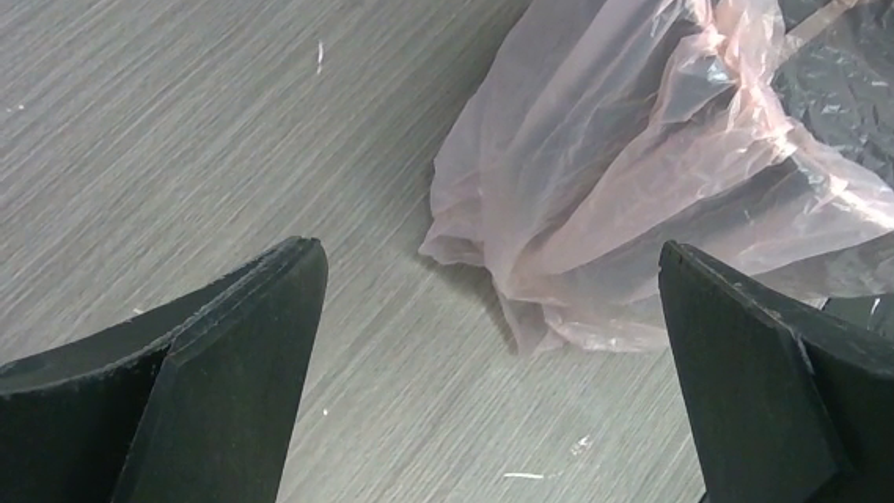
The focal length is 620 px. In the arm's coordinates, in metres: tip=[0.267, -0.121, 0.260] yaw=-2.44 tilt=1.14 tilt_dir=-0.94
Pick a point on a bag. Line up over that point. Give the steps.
Bag: pixel (751, 71)
Where the gripper would land: (430, 304)
Gap right in the picture ≈ 0.067 m
Gap up in the picture ≈ 0.047 m
Picture right, in the arm's axes = (cos(yaw), sin(yaw)) = (cos(-2.44), sin(-2.44)) = (-0.764, -0.645)
Picture up, in the arm's axes = (-sin(yaw), cos(yaw)) = (0.645, -0.764)
Move = gap right × picture right + gap up × picture up = 0.067 × (-0.764, -0.645) + 0.047 × (0.645, -0.764) = (-0.021, -0.079) m
Goal = tip + move = (0.267, -0.121) + (-0.021, -0.079) = (0.246, -0.200) m
Length of the move = √((-0.021)² + (-0.079)²) = 0.082 m
Lined up before the move (within 0.02 m)? 0.082 ≥ 0.02, so no
